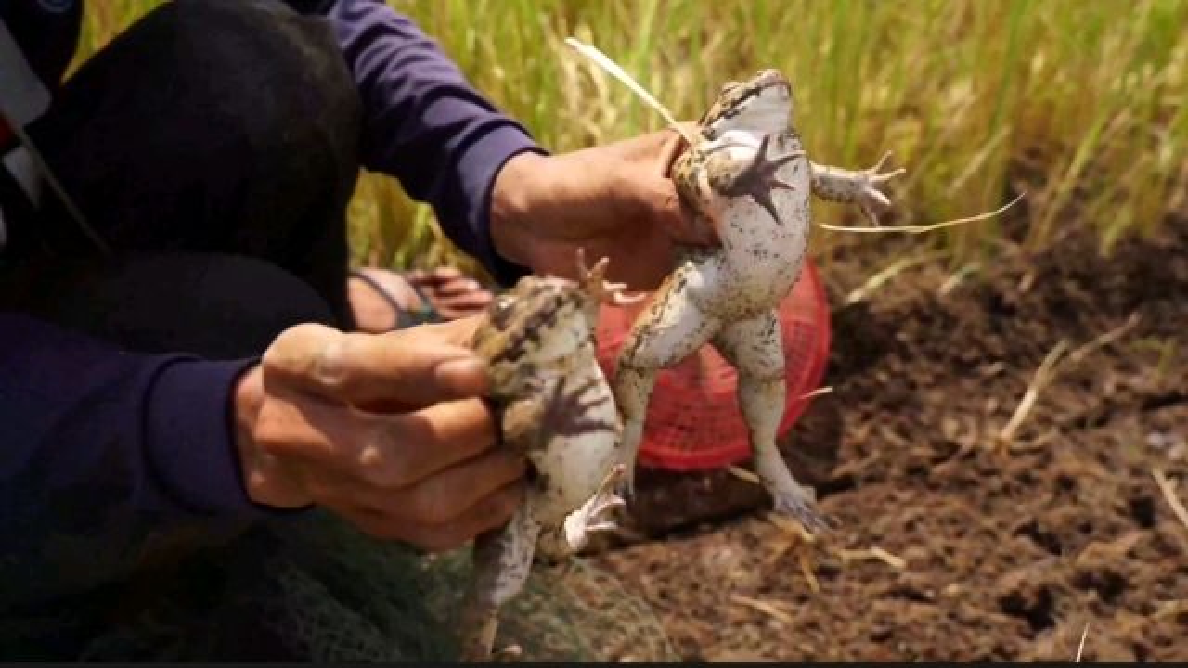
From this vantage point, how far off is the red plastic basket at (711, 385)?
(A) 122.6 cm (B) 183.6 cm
A
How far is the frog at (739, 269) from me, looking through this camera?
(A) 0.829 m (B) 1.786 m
A
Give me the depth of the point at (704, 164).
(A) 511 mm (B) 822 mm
B
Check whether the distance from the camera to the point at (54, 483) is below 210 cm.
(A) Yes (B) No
A
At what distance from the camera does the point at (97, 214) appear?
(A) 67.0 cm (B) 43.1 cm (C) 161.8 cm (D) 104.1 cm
D
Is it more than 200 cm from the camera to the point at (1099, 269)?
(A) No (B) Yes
A
